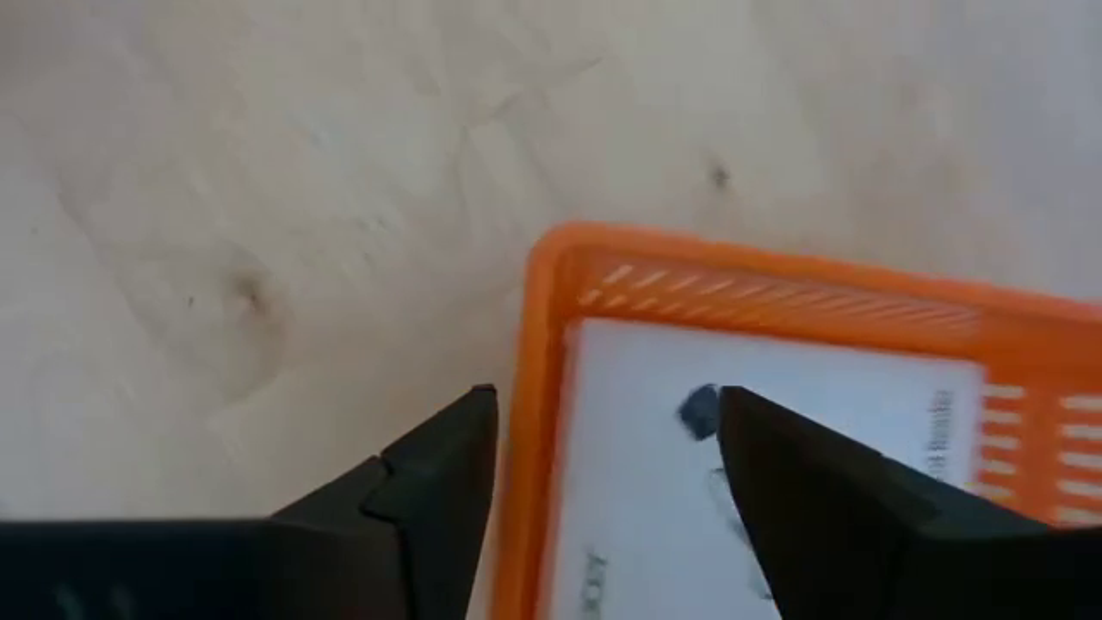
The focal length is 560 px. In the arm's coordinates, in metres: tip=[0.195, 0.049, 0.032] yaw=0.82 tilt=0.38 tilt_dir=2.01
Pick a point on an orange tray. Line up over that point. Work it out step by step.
Orange tray: at (1051, 484)
Spot straight below the gripper: (569, 379)
Gap right in the image ≈ 0.147 m
Gap up in the image ≈ -0.033 m
Image right, in the arm's axes = (cos(yaw), sin(yaw)) = (cos(0.82), sin(0.82)) = (0.682, 0.731)
Image up, in the arm's axes = (-sin(yaw), cos(yaw)) = (-0.731, 0.682)
Move = gap right · image right + gap up · image up = 0.147 · (0.682, 0.731) + (-0.033) · (-0.731, 0.682) = (0.124, 0.085) m
New position = tip + move = (0.195, 0.049) + (0.124, 0.085) = (0.319, 0.134) m
Length of the move = √(0.124² + 0.085²) = 0.150 m
Lined up to begin with (within 0.02 m)? 0.150 ≥ 0.02, so no
